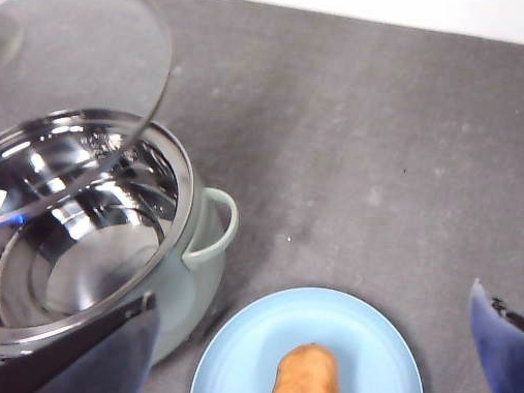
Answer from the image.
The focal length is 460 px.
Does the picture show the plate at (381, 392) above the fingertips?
Nope
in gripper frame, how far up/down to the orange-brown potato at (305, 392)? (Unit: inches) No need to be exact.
Down 8in
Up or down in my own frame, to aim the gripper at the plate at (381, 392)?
Down
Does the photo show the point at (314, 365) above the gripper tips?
Nope
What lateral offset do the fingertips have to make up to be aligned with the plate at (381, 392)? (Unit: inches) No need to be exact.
Right 2in
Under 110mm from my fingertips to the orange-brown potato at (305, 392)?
Nope
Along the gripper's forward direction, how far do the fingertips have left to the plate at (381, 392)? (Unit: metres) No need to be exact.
0.22m
